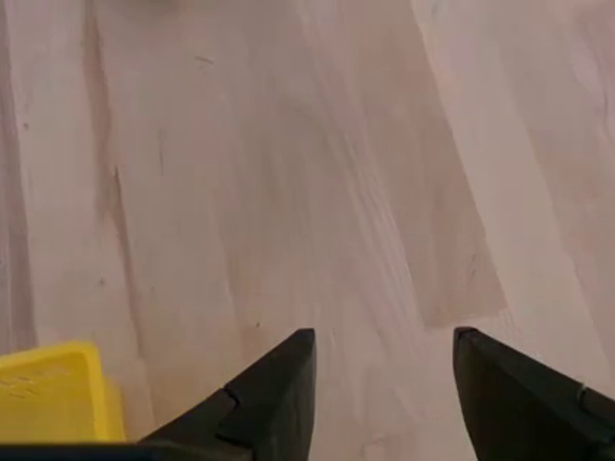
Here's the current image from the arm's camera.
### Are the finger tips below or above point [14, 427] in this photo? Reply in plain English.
In the photo, the finger tips are above point [14, 427].

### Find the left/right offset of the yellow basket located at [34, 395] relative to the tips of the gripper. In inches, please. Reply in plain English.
Lining my fingers up with the yellow basket located at [34, 395] takes a sideways move of 5.4 inches to the left.

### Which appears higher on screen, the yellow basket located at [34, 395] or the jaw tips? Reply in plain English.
In the image, the jaw tips appear higher than the yellow basket located at [34, 395].

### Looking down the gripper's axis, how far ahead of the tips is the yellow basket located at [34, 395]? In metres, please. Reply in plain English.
Projected onto the approach axis, the distance from the fingertips to the yellow basket located at [34, 395] comes to 0.071 metres.

